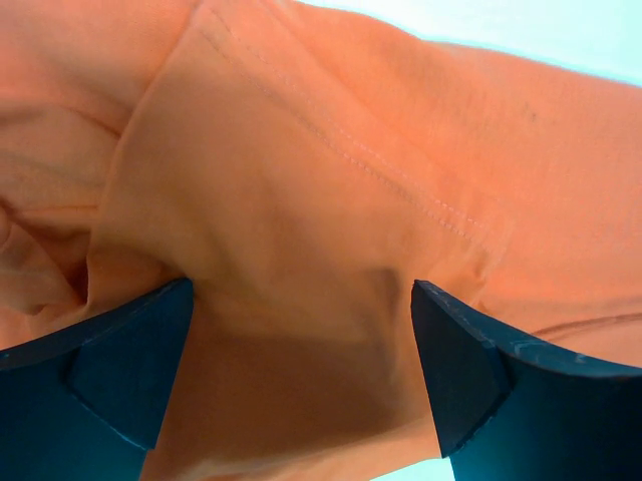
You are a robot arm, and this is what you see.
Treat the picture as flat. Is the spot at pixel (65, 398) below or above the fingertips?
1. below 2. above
1
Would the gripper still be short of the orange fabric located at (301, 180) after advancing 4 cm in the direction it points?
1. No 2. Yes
1
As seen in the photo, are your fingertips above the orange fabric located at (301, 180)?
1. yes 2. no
2
